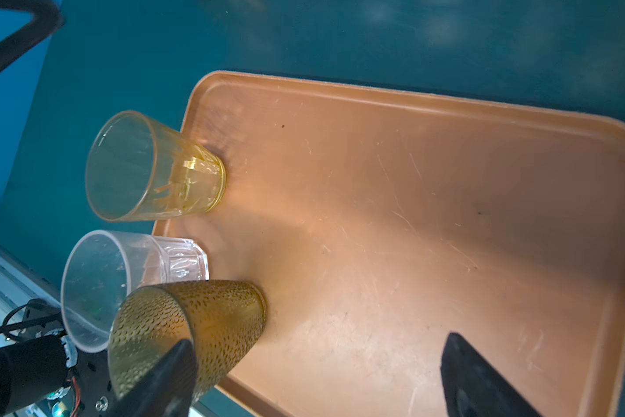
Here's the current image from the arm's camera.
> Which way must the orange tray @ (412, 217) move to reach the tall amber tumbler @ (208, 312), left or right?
Left
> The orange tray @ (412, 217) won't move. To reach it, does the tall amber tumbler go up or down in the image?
Up
